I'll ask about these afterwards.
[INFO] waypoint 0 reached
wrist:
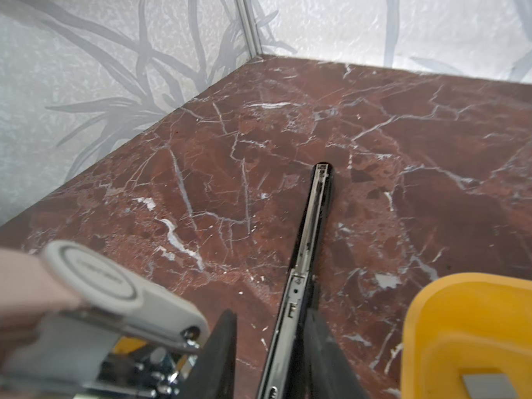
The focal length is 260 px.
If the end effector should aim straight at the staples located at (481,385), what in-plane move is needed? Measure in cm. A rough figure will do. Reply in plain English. The sideways and vertical offset from the gripper's axis to the staples located at (481,385) is 15 cm to the right and 11 cm down.
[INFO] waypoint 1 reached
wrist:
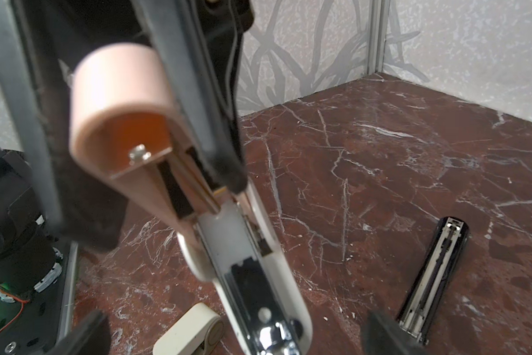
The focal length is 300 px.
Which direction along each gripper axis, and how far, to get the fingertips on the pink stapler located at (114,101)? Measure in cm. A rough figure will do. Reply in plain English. Seen from the gripper's frame, the fingertips reach the pink stapler located at (114,101) by moving 2 cm to the left, 7 cm up and 1 cm back.
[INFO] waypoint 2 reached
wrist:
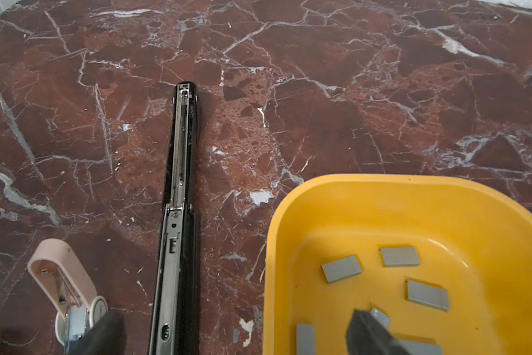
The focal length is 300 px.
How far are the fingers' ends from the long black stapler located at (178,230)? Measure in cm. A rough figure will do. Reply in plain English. The Euclidean distance from the gripper fingertips to the long black stapler located at (178,230) is 15 cm.
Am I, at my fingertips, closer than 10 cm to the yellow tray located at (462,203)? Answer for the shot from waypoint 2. No
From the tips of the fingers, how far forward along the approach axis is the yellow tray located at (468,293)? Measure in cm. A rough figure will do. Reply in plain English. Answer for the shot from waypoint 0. The axial distance from the jaws to the yellow tray located at (468,293) is 6 cm.
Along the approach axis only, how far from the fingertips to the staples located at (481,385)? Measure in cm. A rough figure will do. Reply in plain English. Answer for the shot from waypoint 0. The fingertips would come level with the staples located at (481,385) after a forward move of 4 cm.
